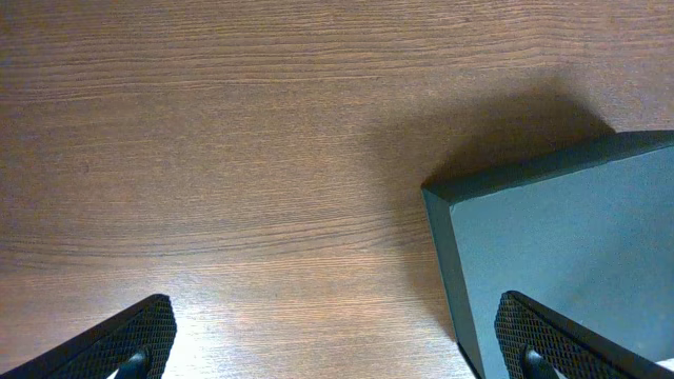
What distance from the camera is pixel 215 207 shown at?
34.4cm

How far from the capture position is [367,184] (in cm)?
34.2

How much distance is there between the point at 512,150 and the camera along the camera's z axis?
0.34 m

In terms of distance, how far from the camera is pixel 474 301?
0.28m

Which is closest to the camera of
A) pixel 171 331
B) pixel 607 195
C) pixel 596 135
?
pixel 171 331

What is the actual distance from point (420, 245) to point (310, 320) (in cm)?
14.2

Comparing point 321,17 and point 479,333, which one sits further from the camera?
point 321,17

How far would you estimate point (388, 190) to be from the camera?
343mm

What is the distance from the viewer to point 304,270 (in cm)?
35.6

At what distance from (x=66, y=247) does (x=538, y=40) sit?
0.51 meters

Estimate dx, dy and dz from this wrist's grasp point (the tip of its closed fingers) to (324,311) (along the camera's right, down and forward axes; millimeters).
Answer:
(-13, 95, 269)

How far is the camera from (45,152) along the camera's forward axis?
334 mm

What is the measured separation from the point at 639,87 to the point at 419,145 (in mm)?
221

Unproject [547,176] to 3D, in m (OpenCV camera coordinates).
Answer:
(0.163, -0.011, 0.264)

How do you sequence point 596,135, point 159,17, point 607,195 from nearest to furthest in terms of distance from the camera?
point 607,195
point 159,17
point 596,135

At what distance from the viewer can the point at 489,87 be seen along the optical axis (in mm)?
328

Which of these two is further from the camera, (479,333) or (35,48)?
(35,48)

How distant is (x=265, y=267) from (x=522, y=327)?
301mm

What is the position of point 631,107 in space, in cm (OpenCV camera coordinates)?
(28.8, -8.1, 33.2)

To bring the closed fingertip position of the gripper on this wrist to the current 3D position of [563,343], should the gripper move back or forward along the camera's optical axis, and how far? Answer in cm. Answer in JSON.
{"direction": "back", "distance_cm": 2.7}

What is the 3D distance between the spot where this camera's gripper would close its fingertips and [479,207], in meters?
0.20

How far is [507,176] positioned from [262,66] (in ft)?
0.80

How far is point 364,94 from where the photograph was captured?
328mm

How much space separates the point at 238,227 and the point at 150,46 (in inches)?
7.54

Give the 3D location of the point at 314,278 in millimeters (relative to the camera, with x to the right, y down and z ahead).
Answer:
(-25, 92, 358)

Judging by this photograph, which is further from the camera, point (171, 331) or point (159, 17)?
point (159, 17)

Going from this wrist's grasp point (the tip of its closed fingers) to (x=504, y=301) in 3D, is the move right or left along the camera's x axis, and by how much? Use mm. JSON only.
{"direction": "right", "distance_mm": 46}
